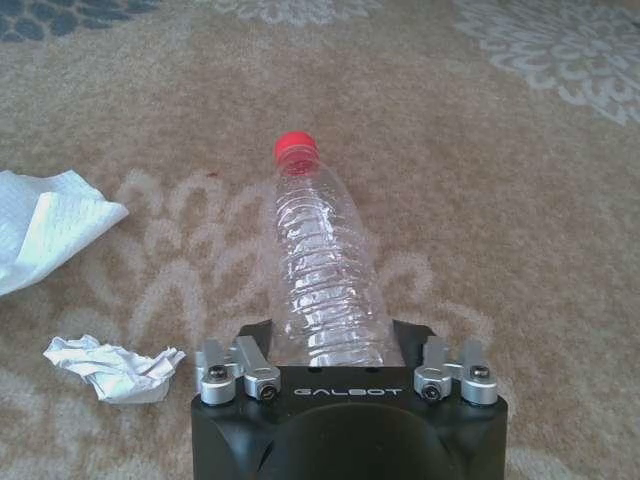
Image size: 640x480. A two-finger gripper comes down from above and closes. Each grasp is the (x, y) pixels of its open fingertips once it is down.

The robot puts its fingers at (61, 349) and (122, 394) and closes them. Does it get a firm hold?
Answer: No

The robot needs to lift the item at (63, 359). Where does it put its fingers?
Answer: [[103, 429], [131, 335]]

